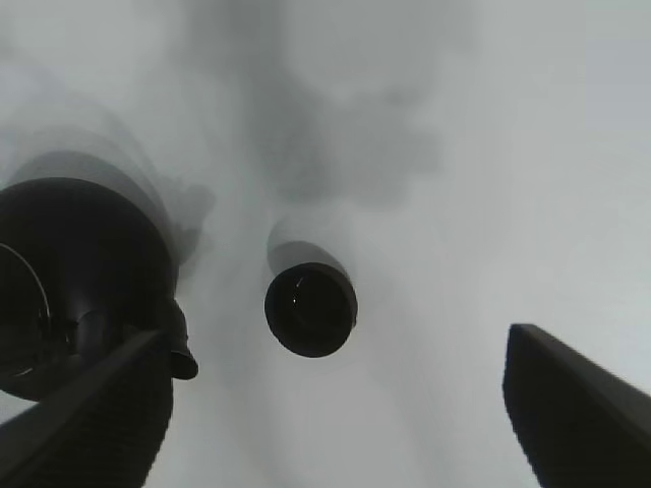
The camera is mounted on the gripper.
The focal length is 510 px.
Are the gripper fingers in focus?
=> No, the dark fingers at the bottom corners look blurry.
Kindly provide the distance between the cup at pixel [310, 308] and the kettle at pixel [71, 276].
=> ~13.6 cm
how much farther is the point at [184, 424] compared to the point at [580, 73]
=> ~10.0 cm
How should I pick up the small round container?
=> Grip it gently by its outer sides and keep it upright in case there's something inside.
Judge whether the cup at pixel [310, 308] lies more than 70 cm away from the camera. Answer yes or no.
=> No
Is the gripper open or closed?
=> It's open.
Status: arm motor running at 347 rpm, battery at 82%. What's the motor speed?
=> The arm motor is running at 347 rpm.
